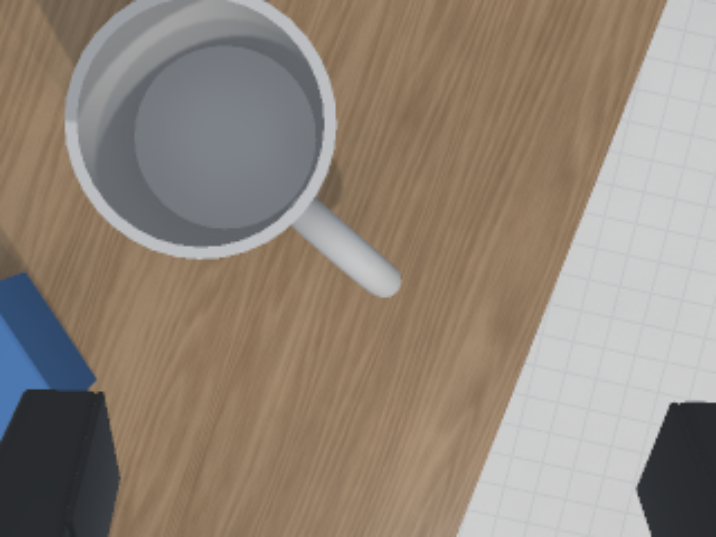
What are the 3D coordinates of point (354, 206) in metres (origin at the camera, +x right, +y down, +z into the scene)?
(-0.002, -0.021, 0.303)

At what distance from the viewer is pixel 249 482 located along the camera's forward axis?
1.018 ft

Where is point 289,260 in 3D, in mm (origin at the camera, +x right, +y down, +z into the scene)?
(-24, -3, 303)

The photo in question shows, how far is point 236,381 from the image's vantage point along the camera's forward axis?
306mm

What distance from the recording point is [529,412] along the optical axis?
0.316 m

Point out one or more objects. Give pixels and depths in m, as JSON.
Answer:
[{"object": "mug", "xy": [211, 130], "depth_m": 0.293}]

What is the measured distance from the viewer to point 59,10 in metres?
0.289

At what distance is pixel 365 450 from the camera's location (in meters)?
0.312

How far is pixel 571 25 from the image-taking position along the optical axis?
0.302 m

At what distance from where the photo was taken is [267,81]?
0.293m

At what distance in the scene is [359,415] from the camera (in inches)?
12.23
